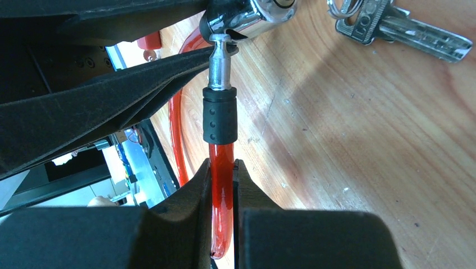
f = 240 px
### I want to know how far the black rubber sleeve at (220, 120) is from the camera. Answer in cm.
11.0 centimetres.

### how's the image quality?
bright and fairly clear, a bit soft

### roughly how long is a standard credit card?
about 8.6 centimetres, or roughly 3.4 inches.

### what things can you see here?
a red cable with a black sleeve, a metal cylinder, a key on a ring, black gripper fingers and a wooden surface.

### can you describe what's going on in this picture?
black gripper fingers reach in from the left and bottom edges over a light wooden surface, around a red cable with a black sleeve and a metal end. the cable meets a shiny metal cylinder near the top, and a key on a ring lies at the upper right. the left side opens onto a cluttered, darker background.

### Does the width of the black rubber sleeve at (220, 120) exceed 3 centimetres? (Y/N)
N.

